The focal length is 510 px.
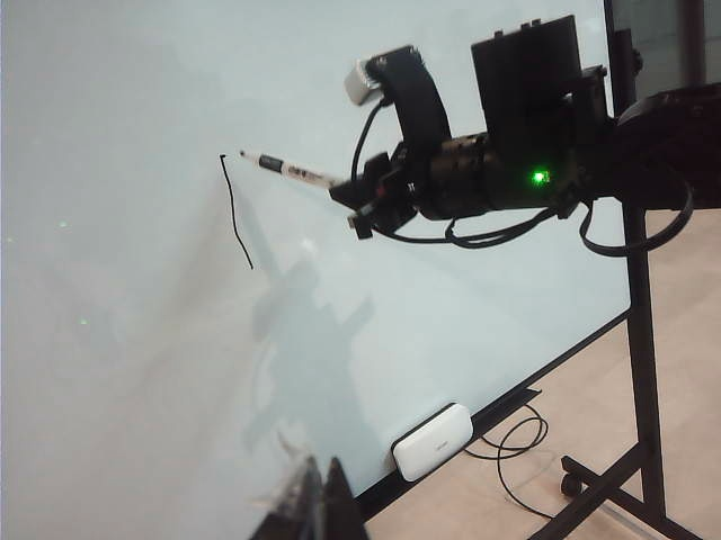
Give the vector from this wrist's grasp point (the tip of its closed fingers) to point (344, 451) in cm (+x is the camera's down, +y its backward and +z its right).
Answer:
(20.5, -59.4, -2.6)

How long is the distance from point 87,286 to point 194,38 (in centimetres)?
25.8

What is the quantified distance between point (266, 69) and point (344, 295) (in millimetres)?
272

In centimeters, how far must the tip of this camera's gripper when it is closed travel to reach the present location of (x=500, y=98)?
27.3

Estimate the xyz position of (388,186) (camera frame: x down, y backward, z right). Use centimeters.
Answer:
(-6.3, -37.4, 1.3)

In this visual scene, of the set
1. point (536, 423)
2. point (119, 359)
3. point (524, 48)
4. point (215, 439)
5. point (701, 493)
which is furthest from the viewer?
point (536, 423)

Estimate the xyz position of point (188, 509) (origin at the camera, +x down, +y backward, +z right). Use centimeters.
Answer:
(27.5, -59.4, -21.0)

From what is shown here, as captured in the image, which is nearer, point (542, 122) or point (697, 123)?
point (697, 123)

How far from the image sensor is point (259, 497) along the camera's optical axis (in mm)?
638

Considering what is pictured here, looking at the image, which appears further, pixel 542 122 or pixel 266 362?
pixel 266 362

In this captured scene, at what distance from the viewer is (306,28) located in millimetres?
542

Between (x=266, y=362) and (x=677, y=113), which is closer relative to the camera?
(x=677, y=113)

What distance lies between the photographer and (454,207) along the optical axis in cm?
37.1

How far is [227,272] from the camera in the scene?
21.91 inches

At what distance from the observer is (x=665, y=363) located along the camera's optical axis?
5.769ft

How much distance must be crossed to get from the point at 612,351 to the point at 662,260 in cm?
75.0

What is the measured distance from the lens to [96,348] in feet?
1.66

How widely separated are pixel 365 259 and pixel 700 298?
191.4 centimetres

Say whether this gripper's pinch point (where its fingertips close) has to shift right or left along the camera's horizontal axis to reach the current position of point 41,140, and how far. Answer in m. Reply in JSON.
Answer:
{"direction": "left", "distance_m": 0.278}

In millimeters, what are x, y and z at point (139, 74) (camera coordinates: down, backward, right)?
(-182, -475, -213)

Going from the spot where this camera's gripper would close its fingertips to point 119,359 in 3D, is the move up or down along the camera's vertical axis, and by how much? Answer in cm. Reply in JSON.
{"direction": "down", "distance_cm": 5.1}

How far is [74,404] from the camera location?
508 mm

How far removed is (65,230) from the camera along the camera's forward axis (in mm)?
472

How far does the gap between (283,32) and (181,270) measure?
10.58 inches

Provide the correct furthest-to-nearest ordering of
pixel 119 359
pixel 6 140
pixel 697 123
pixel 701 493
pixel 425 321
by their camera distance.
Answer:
pixel 701 493 → pixel 425 321 → pixel 119 359 → pixel 6 140 → pixel 697 123

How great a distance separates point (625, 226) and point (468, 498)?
974 millimetres

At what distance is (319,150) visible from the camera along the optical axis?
1.898 feet
